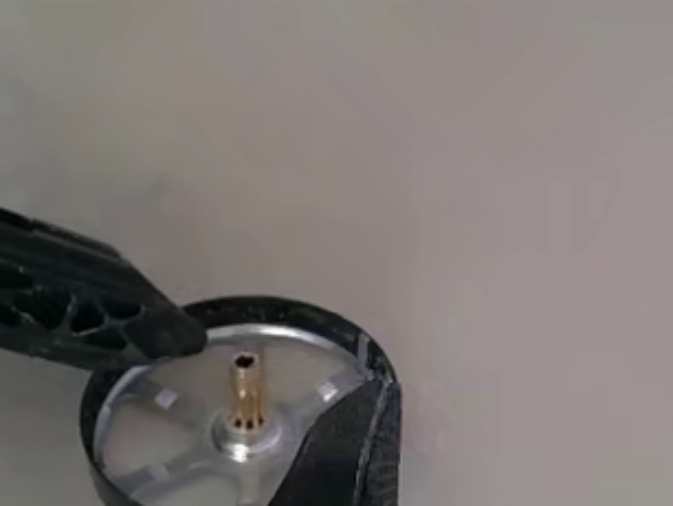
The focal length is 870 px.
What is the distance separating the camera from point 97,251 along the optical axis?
0.704 feet

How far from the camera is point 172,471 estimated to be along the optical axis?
0.234 meters

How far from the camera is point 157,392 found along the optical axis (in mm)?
249

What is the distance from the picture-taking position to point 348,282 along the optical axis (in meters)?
0.302

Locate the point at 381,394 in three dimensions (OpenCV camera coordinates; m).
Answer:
(0.005, 0.015, 0.093)

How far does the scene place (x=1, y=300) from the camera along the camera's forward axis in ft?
0.665

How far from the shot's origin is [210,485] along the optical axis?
23.3 centimetres

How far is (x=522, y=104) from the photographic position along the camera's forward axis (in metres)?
0.410

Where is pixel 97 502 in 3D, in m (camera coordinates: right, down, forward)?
(-0.060, 0.063, 0.228)

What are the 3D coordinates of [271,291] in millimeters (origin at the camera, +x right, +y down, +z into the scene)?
(-21, 12, 293)

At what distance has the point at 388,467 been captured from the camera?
89 mm

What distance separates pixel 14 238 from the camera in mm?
201
